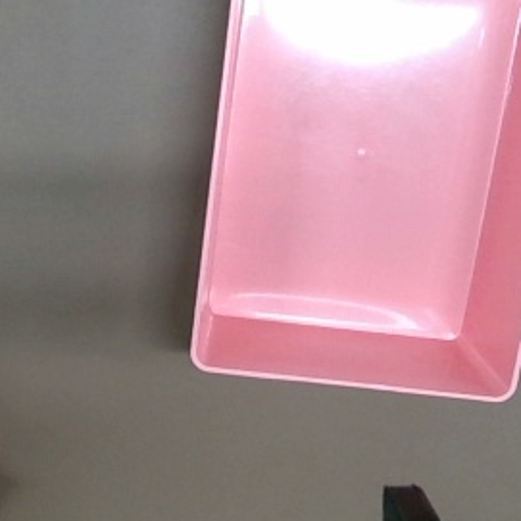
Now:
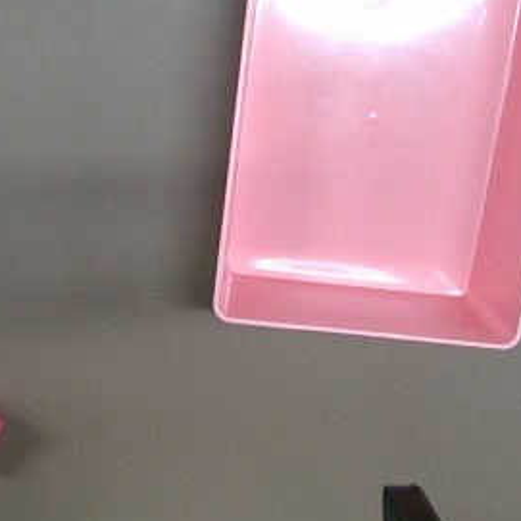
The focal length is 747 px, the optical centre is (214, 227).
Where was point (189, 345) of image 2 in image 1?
[168, 388]
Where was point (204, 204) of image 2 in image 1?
[185, 243]
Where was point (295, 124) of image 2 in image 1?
[280, 160]
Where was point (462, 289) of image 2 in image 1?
[455, 332]
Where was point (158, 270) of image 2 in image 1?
[136, 310]
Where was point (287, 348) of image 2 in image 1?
[271, 393]
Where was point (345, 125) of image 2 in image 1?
[332, 162]
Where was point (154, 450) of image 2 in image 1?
[132, 497]
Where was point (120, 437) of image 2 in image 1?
[96, 483]
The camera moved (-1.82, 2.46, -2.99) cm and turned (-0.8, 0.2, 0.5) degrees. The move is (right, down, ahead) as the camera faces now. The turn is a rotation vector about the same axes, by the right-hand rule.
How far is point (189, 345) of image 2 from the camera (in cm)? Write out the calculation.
Same point in image 1: (168, 388)
Lens distortion: small
Without the rotation = (168, 388) rotated by (0.8, -0.2, -0.5) degrees = (167, 378)
Parallax in y = 378 − 345 = 33 px
Pixels from centre = 378 − 227 = 151 px
Depth = (focal length × move down − pixels from centre × move ahead) ÷ parallax = (747 × 2.46 − 151 × (-2.99)) ÷ 33 = (1837.62 − (-451.49)) ÷ 33 = 2289.11 ÷ 33 = 69.4 cm
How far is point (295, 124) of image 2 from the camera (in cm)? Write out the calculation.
Same point in image 1: (280, 160)
Lens distortion: small
Without the rotation = (280, 160) rotated by (0.8, -0.2, -0.5) degrees = (277, 149)
Parallax in y = 149 − 124 = 25 px
Pixels from centre = 149 − 227 = -78 px
Depth = (focal length × move down − pixels from centre × move ahead) ÷ parallax = (747 × 2.46 − (-78) × (-2.99)) ÷ 25 = (1837.62 − 233.22) ÷ 25 = 1604.4 ÷ 25 = 64.2 cm
